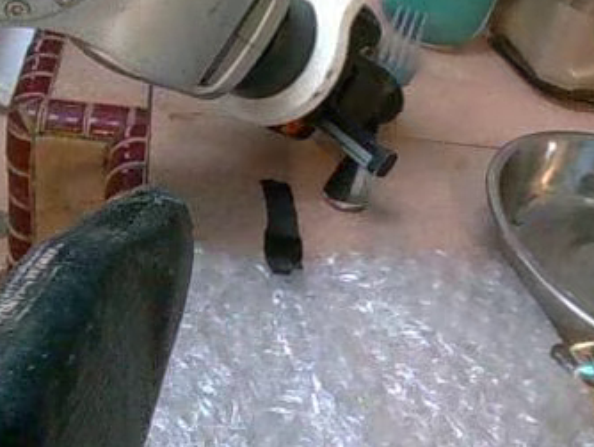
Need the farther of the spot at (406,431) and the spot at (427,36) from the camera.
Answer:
The spot at (427,36)
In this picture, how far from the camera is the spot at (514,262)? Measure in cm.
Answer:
26.6 cm
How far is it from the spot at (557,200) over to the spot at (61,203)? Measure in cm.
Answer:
23.2 cm
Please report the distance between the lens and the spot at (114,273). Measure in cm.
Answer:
7.5 cm
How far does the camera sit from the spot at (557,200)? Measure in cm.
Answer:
32.5 cm
